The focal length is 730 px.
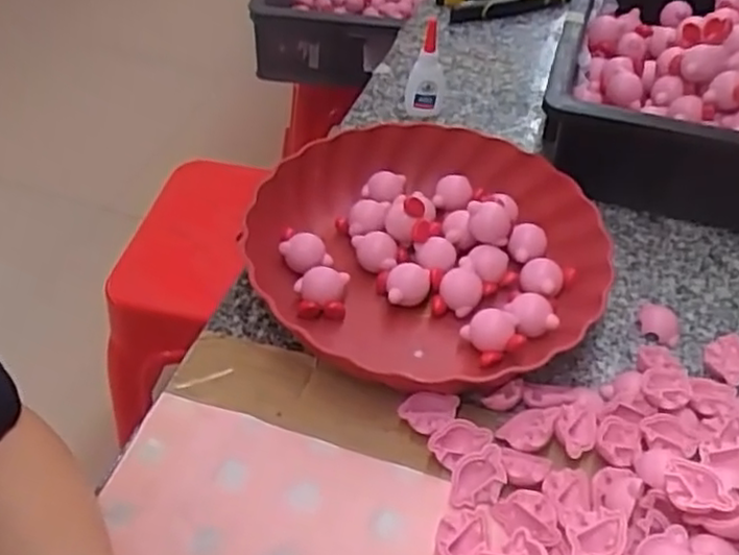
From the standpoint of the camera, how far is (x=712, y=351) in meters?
0.472

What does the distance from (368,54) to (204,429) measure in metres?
0.729

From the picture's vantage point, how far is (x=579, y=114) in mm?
513

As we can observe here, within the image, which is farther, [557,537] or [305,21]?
[305,21]

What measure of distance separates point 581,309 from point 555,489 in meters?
0.127

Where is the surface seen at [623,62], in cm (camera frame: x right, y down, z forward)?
(21.6, -18.3, 61.6)

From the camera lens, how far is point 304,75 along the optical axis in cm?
105.8

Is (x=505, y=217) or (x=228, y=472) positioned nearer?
(x=228, y=472)

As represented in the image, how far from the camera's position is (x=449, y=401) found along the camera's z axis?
16.91 inches

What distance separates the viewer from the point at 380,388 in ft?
1.452

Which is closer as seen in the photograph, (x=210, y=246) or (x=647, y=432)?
(x=647, y=432)

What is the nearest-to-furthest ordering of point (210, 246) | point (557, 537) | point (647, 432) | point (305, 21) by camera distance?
point (557, 537) → point (647, 432) → point (210, 246) → point (305, 21)

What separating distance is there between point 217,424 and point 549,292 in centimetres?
23.0

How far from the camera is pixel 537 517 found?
1.245 feet

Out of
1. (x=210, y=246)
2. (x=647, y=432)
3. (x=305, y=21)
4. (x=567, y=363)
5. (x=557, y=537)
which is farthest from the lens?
(x=305, y=21)

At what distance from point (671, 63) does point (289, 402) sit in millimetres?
416

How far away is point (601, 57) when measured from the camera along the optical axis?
644mm

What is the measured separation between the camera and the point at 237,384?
0.444 m

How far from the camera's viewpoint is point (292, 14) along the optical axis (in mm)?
1000

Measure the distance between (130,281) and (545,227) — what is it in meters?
0.505

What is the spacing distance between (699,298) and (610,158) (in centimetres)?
12.0

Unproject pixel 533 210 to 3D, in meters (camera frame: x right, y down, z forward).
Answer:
(0.122, -0.050, 0.538)

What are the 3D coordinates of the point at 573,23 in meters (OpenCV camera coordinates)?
(0.166, -0.207, 0.592)
